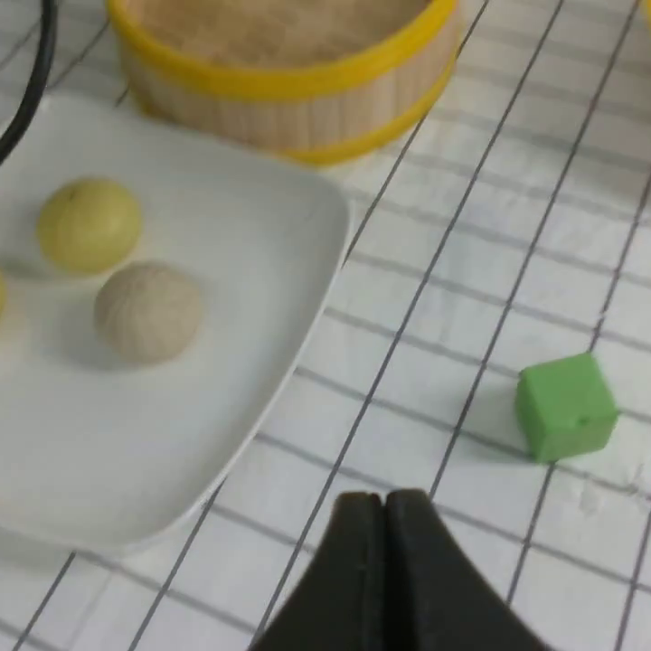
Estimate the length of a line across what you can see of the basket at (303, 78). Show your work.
Physical span ~ 19.2 cm
Opposite edges: (128, 82), (446, 82)
Span in pixels = 446 - 128 = 318 px
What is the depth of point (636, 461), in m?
0.388
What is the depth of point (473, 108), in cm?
51.7
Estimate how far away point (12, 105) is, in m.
0.537
